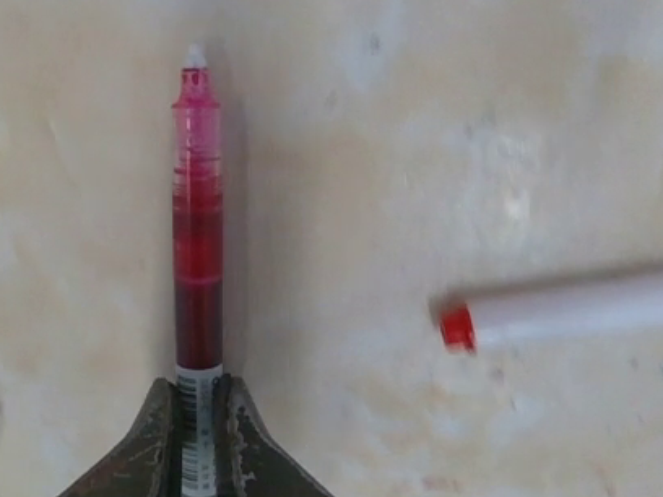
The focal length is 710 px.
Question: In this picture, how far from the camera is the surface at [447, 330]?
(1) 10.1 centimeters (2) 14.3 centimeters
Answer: 2

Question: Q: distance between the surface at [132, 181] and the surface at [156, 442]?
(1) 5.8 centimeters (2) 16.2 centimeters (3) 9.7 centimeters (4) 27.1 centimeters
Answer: 1

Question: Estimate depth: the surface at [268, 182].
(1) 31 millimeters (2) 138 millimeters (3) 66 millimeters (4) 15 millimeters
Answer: 2

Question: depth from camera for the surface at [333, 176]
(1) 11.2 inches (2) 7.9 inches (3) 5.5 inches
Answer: 3

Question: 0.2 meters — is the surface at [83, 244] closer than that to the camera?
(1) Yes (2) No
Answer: 1

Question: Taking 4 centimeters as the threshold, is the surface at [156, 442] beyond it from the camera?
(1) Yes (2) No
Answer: 1

